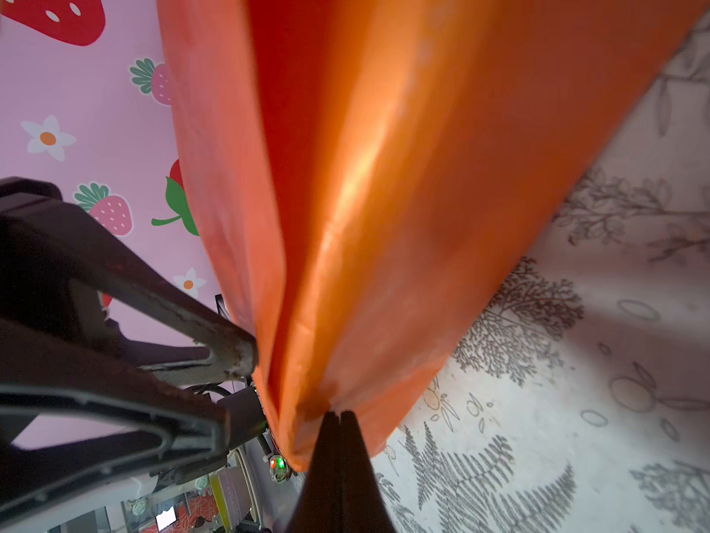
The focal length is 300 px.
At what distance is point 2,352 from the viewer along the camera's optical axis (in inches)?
2.29

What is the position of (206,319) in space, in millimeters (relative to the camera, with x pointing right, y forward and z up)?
(-46, 91, -15)

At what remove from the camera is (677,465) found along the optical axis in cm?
8.0

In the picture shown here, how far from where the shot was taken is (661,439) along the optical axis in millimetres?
82

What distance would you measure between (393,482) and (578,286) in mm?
172

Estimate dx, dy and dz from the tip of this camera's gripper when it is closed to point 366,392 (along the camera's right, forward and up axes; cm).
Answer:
(0.9, 1.0, 0.8)

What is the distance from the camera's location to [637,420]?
85 mm

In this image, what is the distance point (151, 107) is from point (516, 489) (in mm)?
686

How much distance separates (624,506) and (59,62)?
0.741m

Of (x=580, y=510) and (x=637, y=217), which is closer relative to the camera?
(x=637, y=217)

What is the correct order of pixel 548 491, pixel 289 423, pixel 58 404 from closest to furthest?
1. pixel 58 404
2. pixel 289 423
3. pixel 548 491

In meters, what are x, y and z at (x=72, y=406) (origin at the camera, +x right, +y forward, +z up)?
(-0.063, 0.064, -0.029)

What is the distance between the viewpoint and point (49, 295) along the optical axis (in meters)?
0.089

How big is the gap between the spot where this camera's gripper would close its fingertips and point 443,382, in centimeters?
6.5

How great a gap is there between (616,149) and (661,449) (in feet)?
0.239

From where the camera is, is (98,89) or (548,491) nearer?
(548,491)

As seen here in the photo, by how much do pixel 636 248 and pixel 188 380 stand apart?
0.136 m

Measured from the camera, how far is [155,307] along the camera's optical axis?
0.289ft

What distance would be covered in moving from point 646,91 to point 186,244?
678 millimetres

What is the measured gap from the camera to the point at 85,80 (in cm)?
46.2

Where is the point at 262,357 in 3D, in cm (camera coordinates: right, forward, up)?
(-2.7, 8.7, -2.5)

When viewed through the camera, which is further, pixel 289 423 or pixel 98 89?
pixel 98 89

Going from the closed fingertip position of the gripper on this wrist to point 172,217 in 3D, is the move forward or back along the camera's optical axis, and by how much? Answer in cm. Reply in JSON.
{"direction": "forward", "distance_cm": 48.4}

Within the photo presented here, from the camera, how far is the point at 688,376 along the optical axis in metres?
0.075

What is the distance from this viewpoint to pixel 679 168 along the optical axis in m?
0.068

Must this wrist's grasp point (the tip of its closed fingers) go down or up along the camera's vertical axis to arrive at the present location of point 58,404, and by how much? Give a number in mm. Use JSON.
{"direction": "up", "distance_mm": 20}

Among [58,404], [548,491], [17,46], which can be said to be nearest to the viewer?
[58,404]
